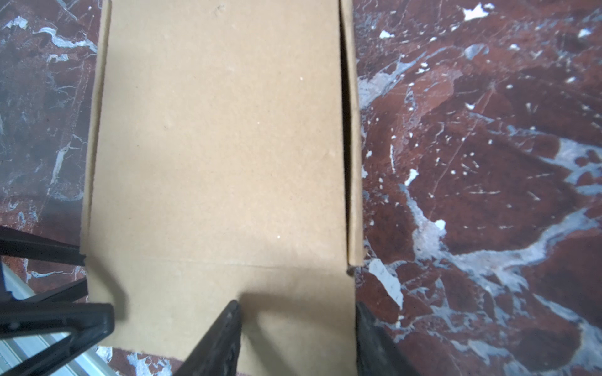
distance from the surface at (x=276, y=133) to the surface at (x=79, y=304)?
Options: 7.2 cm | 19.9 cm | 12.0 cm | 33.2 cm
12.0 cm
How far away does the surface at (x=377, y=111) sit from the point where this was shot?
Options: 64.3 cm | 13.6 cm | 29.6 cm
13.6 cm
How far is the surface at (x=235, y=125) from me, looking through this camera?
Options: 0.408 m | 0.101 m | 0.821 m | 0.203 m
0.101 m
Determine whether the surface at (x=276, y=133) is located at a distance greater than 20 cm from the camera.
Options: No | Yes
No
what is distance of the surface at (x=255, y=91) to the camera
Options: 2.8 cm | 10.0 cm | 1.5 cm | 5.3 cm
10.0 cm
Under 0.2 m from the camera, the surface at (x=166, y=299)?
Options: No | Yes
Yes
